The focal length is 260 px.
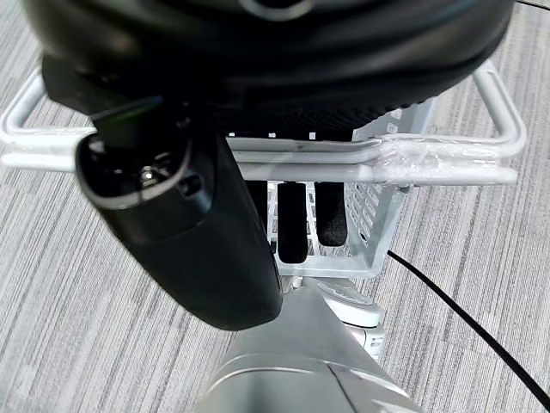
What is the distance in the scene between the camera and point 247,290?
7.9cm

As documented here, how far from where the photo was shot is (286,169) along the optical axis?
10.5 cm

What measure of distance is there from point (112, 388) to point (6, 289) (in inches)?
15.68

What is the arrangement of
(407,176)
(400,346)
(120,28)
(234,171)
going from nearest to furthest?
(120,28) < (234,171) < (407,176) < (400,346)

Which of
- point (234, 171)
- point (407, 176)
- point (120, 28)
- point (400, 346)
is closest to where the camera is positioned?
point (120, 28)

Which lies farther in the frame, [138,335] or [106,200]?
[138,335]

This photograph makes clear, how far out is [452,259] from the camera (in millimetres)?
606

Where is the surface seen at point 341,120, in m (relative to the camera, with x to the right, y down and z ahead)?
(0.021, -0.029, 0.079)

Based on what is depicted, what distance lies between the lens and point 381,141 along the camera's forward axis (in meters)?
0.090

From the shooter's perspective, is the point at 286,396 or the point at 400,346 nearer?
the point at 286,396

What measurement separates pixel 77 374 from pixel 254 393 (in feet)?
2.479

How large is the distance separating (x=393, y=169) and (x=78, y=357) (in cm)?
83.6

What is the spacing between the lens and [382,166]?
0.090m

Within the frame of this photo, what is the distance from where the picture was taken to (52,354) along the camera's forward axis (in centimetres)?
63.7

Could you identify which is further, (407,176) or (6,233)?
(6,233)

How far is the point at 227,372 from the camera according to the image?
0.143m

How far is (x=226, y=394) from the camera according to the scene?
0.395 ft

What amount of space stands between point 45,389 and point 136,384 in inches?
9.21

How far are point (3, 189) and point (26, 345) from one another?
1.468ft

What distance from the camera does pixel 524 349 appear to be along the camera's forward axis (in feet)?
1.836

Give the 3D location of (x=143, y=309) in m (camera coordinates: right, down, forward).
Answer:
(-0.321, 0.233, 0.640)

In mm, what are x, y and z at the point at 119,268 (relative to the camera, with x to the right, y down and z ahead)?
(-396, 135, 661)

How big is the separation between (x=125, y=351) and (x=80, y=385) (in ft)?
0.446
